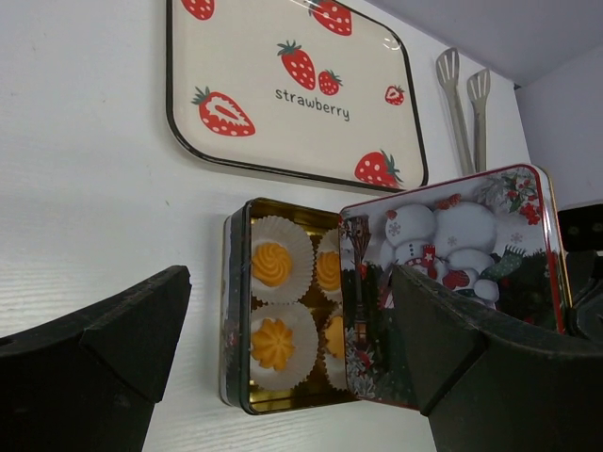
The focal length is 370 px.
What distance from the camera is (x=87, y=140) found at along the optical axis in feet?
0.96

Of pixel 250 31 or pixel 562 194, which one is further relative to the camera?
pixel 562 194

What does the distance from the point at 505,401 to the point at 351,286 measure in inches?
10.13

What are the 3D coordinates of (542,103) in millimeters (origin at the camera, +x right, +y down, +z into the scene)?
(511, -276, 784)

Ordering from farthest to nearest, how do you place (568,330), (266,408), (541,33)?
1. (541,33)
2. (266,408)
3. (568,330)

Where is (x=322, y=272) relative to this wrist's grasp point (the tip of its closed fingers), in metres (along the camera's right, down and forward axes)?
(0.024, 0.024, 0.208)

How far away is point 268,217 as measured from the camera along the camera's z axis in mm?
338

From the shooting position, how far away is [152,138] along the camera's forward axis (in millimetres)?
323

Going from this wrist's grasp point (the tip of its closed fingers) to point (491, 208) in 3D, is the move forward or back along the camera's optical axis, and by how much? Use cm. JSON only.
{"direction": "forward", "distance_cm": 9.3}

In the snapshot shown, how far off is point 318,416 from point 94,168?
29.7 centimetres

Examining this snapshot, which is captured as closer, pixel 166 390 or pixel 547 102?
pixel 166 390

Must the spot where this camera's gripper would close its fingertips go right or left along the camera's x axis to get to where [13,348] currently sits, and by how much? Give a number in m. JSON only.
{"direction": "left", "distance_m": 0.047}

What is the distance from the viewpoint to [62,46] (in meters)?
0.30

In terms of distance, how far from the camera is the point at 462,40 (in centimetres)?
66.6

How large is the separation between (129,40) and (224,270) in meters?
0.23

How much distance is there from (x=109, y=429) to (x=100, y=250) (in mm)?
223

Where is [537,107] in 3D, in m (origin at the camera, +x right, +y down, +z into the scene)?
(0.506, -0.268, 0.792)

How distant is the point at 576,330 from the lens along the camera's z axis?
20.9 cm

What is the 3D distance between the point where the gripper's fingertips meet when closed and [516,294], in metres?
0.16

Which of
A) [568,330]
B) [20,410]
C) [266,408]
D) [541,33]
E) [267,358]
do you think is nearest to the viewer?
[20,410]

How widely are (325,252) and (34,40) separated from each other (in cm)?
30.0

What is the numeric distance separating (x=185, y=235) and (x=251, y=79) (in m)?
0.19

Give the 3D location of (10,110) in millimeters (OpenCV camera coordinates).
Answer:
(-216, -89, 269)

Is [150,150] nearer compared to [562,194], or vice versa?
[150,150]

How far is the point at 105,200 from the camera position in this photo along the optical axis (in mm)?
291

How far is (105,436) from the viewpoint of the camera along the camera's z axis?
8.8 centimetres

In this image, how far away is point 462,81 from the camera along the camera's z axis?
0.67 meters
